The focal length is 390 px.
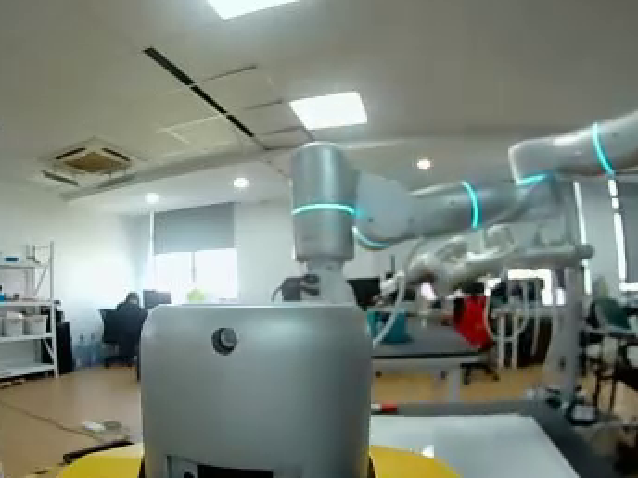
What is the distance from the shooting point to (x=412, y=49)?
98.58 inches

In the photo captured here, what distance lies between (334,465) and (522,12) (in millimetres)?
2744

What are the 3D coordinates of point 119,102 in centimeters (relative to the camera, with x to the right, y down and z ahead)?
(-159.4, -117.5, 281.1)

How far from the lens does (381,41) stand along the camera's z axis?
7.962 feet

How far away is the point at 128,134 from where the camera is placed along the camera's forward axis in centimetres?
342.1

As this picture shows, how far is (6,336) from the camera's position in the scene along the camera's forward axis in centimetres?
332.2

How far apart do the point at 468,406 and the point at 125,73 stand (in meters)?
2.87

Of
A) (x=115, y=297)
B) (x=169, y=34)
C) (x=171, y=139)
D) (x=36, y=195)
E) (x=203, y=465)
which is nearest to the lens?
(x=203, y=465)

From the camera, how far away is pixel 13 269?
382.0cm

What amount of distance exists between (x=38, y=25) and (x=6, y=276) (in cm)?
347.3

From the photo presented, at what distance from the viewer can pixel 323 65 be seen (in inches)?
106.79

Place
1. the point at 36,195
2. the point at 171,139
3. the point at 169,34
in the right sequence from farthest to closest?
1. the point at 36,195
2. the point at 171,139
3. the point at 169,34

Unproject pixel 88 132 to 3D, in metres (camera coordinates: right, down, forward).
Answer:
(-2.147, -1.083, 3.187)

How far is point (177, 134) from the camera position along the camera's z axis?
363.1 cm

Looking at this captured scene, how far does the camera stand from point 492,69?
2.67 meters

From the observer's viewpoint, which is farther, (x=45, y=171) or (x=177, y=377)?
(x=45, y=171)

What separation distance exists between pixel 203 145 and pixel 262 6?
227.7 cm

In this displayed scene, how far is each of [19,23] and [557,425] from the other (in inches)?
113.84

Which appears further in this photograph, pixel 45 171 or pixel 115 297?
pixel 115 297

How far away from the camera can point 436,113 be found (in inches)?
137.78

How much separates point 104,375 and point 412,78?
477.8 centimetres

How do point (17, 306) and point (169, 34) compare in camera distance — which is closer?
point (169, 34)

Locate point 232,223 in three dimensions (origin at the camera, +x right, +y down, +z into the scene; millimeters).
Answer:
(-1192, -227, 5379)
